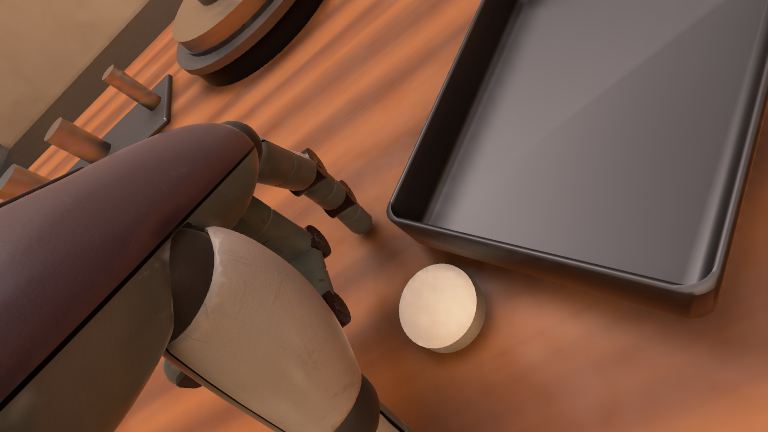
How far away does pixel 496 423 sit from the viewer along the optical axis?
6.06 inches

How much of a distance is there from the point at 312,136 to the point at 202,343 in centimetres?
23.6

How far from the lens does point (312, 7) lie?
14.94 inches

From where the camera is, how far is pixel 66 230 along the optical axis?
6.3 cm

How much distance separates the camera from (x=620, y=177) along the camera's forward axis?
0.165m

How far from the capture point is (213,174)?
3.77 inches

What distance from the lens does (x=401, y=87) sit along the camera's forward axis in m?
0.268

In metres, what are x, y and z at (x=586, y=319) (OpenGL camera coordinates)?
(0.073, -0.038, -0.153)

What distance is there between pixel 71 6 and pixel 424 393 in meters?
5.581

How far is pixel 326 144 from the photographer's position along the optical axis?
286 mm

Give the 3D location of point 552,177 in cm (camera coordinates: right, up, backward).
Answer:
(7.2, 1.7, -18.1)

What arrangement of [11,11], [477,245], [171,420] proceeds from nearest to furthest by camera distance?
[477,245] < [171,420] < [11,11]

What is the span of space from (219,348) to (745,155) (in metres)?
0.147

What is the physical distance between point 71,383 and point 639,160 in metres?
0.183

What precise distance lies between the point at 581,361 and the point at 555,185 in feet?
0.233

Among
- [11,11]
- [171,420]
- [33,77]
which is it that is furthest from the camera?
[33,77]

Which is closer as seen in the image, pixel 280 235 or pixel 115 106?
pixel 280 235

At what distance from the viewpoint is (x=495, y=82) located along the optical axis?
22.2 cm

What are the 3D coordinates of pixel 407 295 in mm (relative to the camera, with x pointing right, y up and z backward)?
(10, -35, -184)

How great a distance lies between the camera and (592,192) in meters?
0.168

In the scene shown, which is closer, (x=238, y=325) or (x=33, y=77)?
(x=238, y=325)

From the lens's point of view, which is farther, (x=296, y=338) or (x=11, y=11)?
(x=11, y=11)

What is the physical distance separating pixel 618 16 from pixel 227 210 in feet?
0.657
